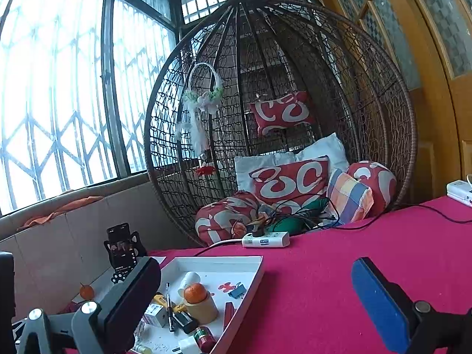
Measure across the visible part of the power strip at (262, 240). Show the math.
True size ≈ 13.3 cm
Edge pixels: (241, 241), (289, 239)
Size in the image = √((289 - 241)² + (241 - 239)²) = 48 px
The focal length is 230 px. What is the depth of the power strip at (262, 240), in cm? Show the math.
Depth = focal length × true size / size in the image = 230 × 13.3 / 48 = 63.7 cm
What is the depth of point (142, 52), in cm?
126.4
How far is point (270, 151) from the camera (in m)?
1.263
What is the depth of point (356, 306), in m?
0.305
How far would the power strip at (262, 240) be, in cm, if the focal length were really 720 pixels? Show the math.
Depth = focal length × true size / size in the image = 720 × 13.3 / 48 = 199.5 cm
